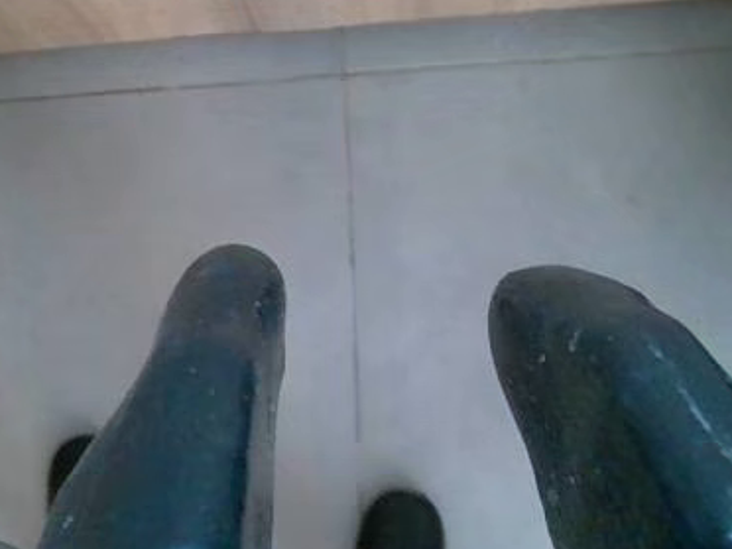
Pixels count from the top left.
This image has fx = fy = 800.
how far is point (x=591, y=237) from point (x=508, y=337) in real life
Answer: Around 0.570m
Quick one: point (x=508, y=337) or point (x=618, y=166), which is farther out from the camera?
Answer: Point (x=618, y=166)
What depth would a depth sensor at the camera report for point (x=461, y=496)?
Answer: Around 0.615m
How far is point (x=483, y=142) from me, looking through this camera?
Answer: Around 0.652m
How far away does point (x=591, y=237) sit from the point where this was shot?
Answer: Around 0.640m
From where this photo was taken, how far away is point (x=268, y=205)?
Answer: Around 0.651m
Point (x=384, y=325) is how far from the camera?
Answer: Around 0.636m
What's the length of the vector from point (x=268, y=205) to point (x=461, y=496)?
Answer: Around 0.277m
